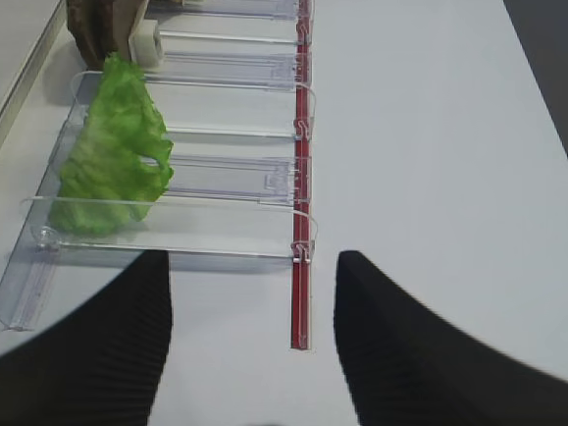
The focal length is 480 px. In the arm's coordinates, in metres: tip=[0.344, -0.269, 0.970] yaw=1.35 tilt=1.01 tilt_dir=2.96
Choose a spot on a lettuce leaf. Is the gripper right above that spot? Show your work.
Lettuce leaf: pixel (112, 156)
Spot straight below the gripper: (270, 408)
Offset right in the image ≈ -0.093 m
Offset up in the image ≈ 0.130 m
Image right, in the arm's axes = (cos(yaw), sin(yaw)) = (cos(1.35), sin(1.35)) = (0.219, 0.976)
Image up, in the arm's axes = (-sin(yaw), cos(yaw)) = (-0.976, 0.219)
Move = offset right × image right + offset up × image up = -0.093 × (0.219, 0.976) + 0.130 × (-0.976, 0.219) = (-0.147, -0.062) m
Target = tip + move = (0.344, -0.269) + (-0.147, -0.062) = (0.197, -0.331) m
Distance to move = √((-0.147)² + (-0.062)²) = 0.160 m
Lined up (within 0.02 m)? 0.160 ≥ 0.02, so no
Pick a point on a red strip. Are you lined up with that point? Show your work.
Red strip: pixel (302, 290)
Spot straight below the gripper: (270, 408)
Offset right in the image ≈ 0.021 m
Offset up in the image ≈ 0.067 m
Image right, in the arm's axes = (cos(yaw), sin(yaw)) = (cos(1.35), sin(1.35)) = (0.219, 0.976)
Image up, in the arm's axes = (-sin(yaw), cos(yaw)) = (-0.976, 0.219)
Move = offset right × image right + offset up × image up = 0.021 × (0.219, 0.976) + 0.067 × (-0.976, 0.219) = (-0.061, 0.035) m
Target = tip + move = (0.344, -0.269) + (-0.061, 0.035) = (0.283, -0.234) m
Distance to move = √((-0.061)² + 0.035²) = 0.070 m
Lined up (within 0.02 m)? 0.070 ≥ 0.02, so no
